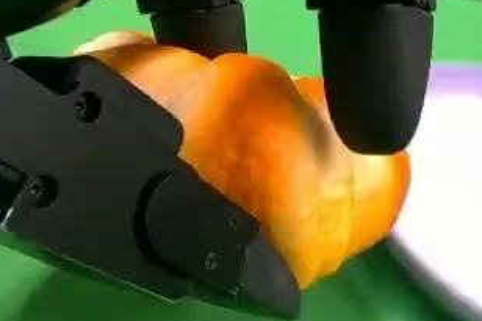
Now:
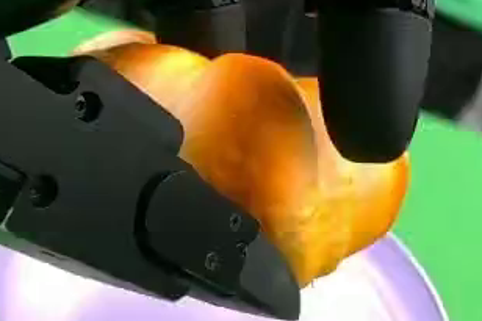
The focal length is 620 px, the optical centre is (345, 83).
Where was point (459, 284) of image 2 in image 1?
out of view
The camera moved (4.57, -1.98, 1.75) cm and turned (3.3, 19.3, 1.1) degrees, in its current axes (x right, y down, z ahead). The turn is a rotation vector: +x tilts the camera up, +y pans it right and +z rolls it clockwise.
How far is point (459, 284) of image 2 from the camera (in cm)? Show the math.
In image 1: out of view, so can't triangulate
Estimated depth ≈ 36.8 cm
